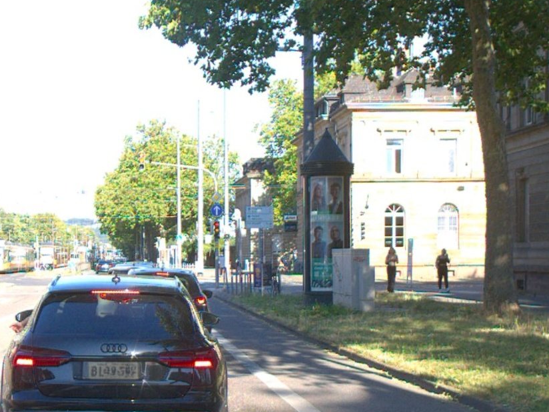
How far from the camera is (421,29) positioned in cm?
2714

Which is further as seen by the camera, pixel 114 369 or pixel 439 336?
pixel 439 336

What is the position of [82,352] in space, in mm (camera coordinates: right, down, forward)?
(-1436, 1046, 7949)

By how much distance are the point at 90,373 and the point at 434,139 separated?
62522 mm

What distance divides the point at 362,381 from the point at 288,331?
34.8 ft

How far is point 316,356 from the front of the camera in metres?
19.1

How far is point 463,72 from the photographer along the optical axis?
29250 mm

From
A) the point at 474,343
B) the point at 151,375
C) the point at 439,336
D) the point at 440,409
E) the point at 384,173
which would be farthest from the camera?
the point at 384,173

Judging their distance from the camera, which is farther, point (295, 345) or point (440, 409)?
point (295, 345)

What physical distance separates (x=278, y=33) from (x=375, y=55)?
9.22ft

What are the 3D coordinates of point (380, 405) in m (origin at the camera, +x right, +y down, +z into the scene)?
(1.18, 2.13, 12.22)

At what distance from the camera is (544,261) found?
1444 inches

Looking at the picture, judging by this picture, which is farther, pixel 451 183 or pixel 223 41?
pixel 451 183

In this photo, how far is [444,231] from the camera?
6937cm

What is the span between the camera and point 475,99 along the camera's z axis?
2512 centimetres

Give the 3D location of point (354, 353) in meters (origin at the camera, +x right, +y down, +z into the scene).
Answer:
(1.36, 2.41, 18.72)

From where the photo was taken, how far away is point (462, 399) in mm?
12925

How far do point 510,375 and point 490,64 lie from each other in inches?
720

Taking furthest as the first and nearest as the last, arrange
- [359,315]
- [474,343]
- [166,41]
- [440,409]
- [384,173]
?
[384,173]
[359,315]
[166,41]
[474,343]
[440,409]

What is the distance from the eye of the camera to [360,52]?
2649cm

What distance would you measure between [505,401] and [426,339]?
26.2 feet

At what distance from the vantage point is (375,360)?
56.2ft

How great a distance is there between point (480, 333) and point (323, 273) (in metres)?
13.6
